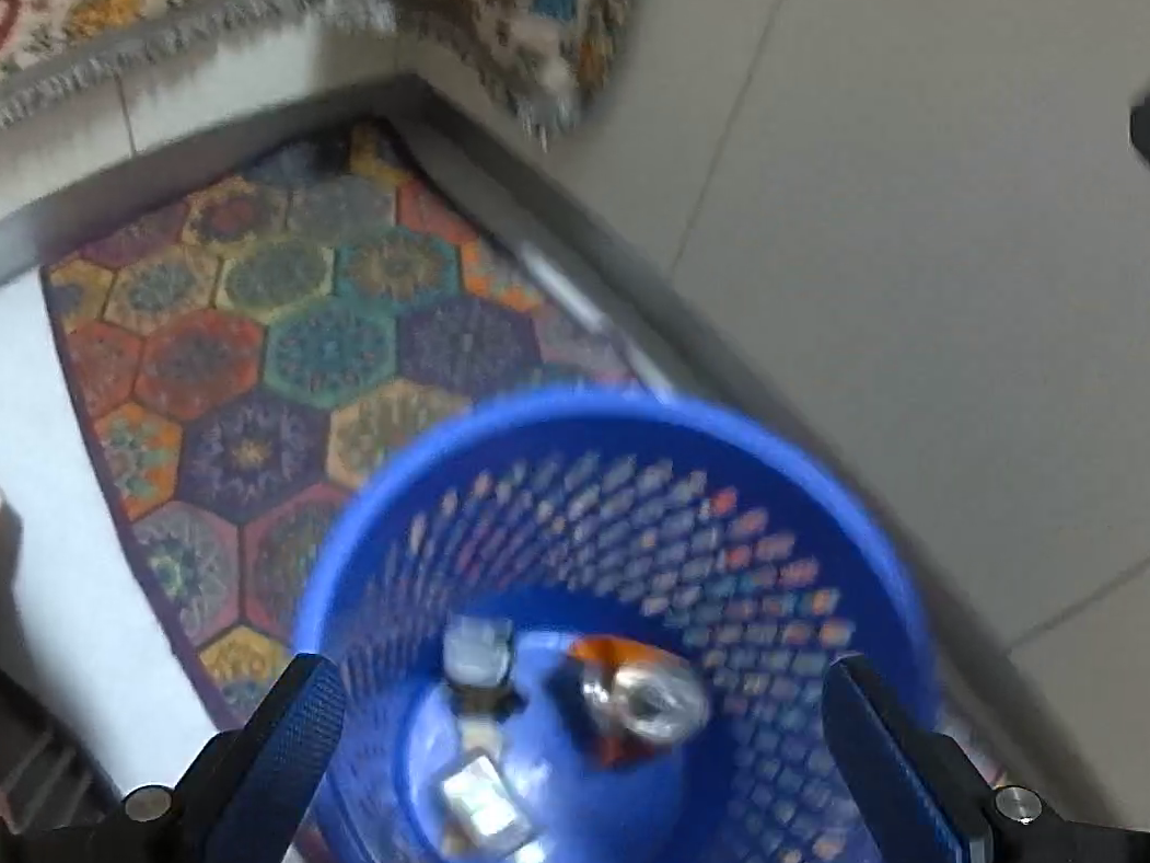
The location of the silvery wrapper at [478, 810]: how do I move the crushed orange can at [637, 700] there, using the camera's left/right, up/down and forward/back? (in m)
left 0.098 metres / down 0.072 metres / back 0.013 metres

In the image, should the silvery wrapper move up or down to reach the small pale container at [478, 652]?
up

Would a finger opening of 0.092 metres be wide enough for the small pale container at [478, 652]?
yes

